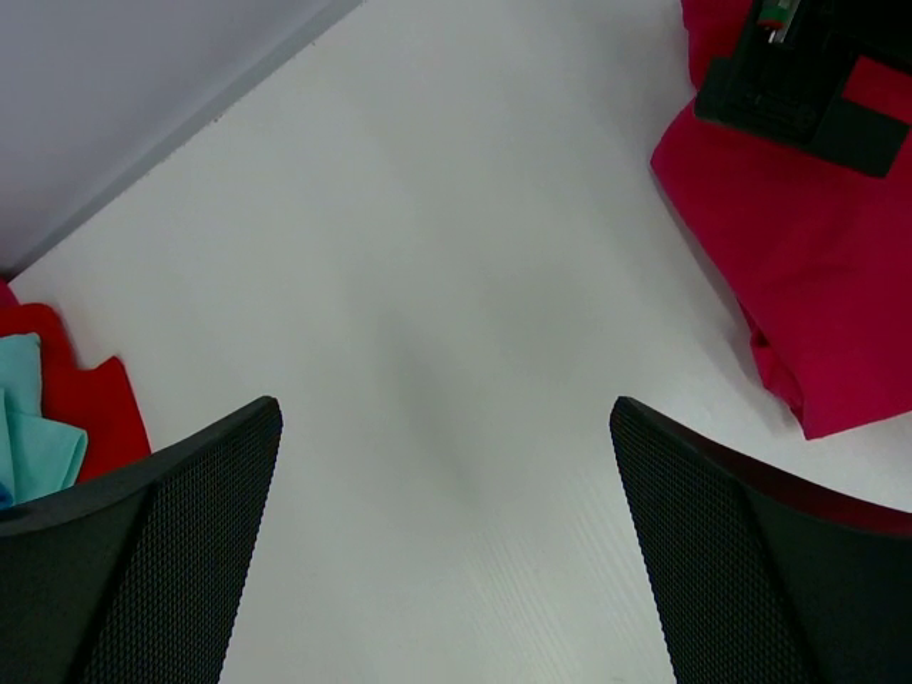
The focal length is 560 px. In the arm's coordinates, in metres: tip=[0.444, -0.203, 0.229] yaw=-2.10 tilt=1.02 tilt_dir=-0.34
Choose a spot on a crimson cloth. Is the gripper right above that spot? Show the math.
Crimson cloth: at (93, 399)
Spot straight below the gripper: (542, 410)
Offset right in the picture ≈ -0.345 m
Offset up in the picture ≈ 0.007 m
Picture right, in the arm's axes = (cos(yaw), sin(yaw)) = (cos(-2.10), sin(-2.10)) = (-0.505, -0.863)
Picture up, in the arm's axes = (-sin(yaw), cos(yaw)) = (0.863, -0.505)
Move = offset right · picture right + offset up · picture up = -0.345 · (-0.505, -0.863) + 0.007 · (0.863, -0.505) = (0.180, 0.294) m
Target = tip + move = (0.444, -0.203) + (0.180, 0.294) = (0.624, 0.091) m
Length of the move = √(0.180² + 0.294²) = 0.345 m
Lined up (within 0.02 m)? 0.345 ≥ 0.02, so no
